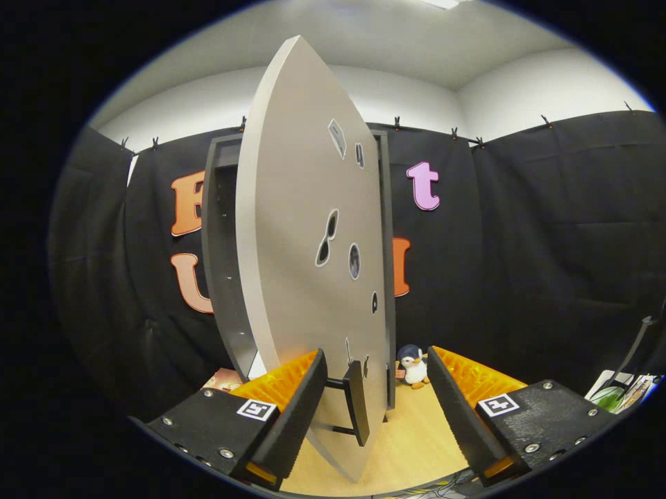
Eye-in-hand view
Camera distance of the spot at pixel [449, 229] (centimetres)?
Somewhere near 94.3 centimetres.
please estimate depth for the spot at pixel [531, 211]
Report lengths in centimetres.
Around 69.3 centimetres.
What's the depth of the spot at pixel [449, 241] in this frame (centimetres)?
About 94.3 centimetres.
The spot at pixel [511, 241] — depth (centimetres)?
I'd estimate 81.1 centimetres.
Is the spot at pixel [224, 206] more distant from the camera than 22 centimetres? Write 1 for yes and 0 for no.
1
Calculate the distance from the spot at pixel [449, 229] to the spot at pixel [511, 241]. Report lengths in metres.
They're about 0.318 metres apart.
